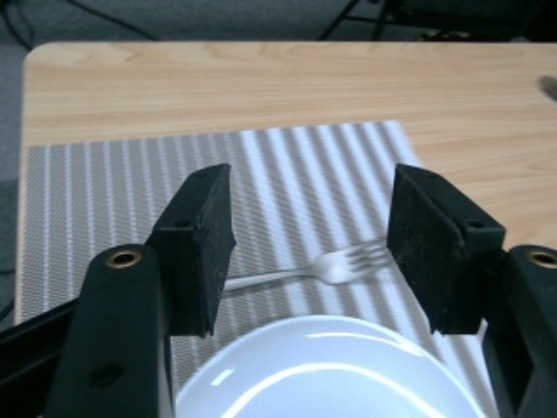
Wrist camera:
less depth (the surface at (347, 122) vs the fork) ... The fork
real distance the surface at (30, 284) to the surface at (307, 89) ... 10.5 inches
